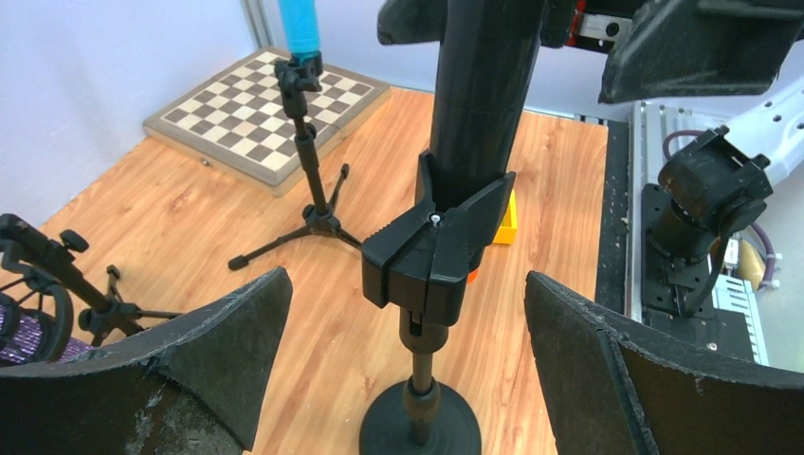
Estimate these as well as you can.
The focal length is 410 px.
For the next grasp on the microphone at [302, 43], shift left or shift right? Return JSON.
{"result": "left"}
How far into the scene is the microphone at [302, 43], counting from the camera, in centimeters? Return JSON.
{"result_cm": 37.7}
